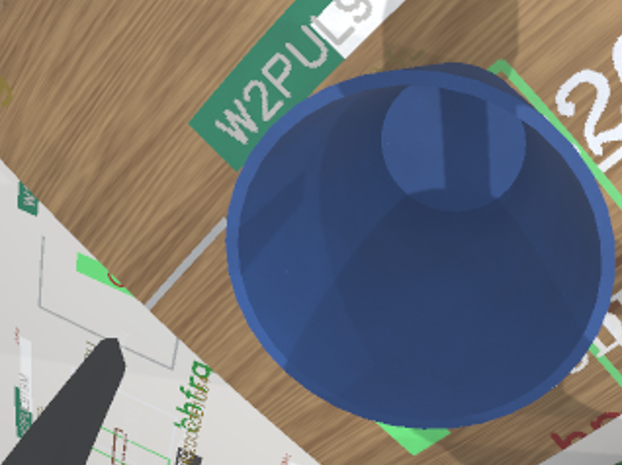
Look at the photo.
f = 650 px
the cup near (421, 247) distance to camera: 21.8 cm
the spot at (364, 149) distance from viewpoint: 22.1 cm
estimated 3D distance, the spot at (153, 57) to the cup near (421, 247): 13.3 cm
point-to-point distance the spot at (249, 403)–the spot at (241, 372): 2.0 cm
